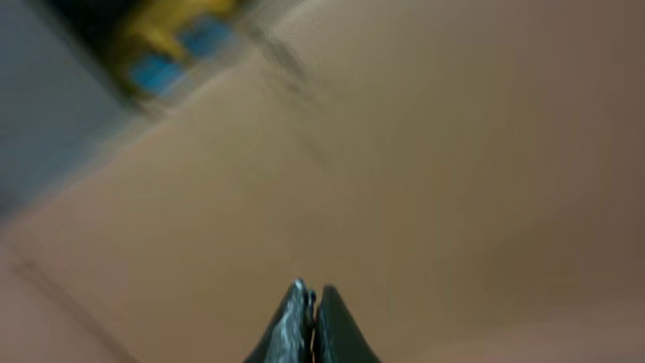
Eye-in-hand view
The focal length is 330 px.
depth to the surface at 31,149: 2911 mm.
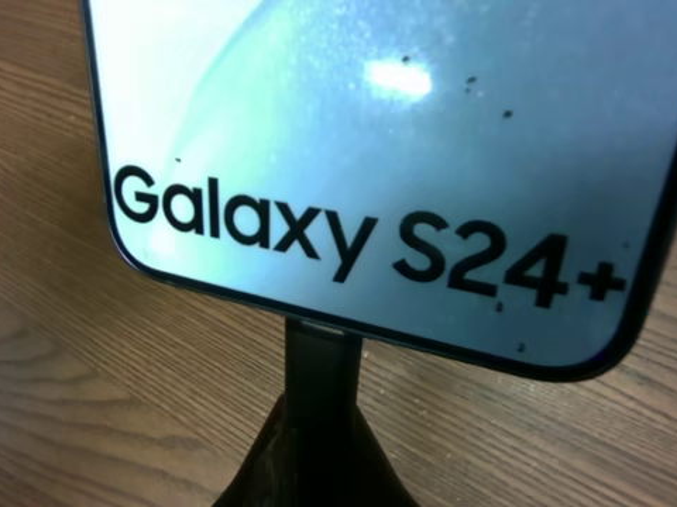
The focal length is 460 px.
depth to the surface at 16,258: 305 mm.
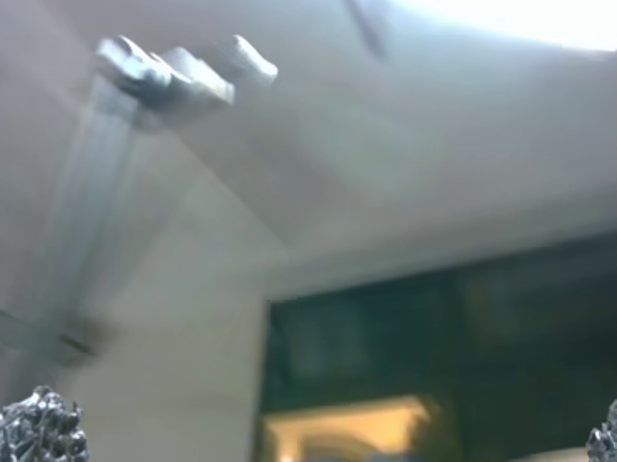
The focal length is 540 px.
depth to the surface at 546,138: 2473 mm.
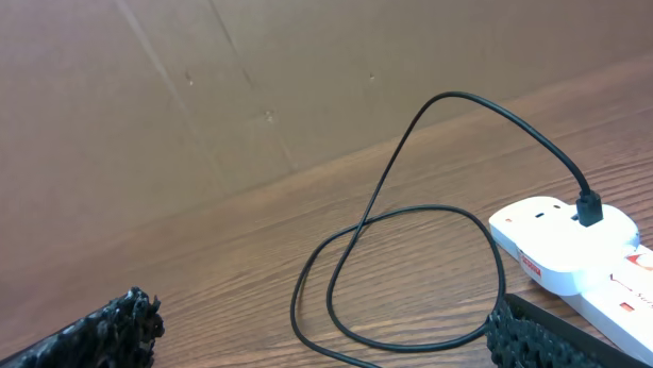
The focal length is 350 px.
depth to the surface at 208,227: 607 mm.
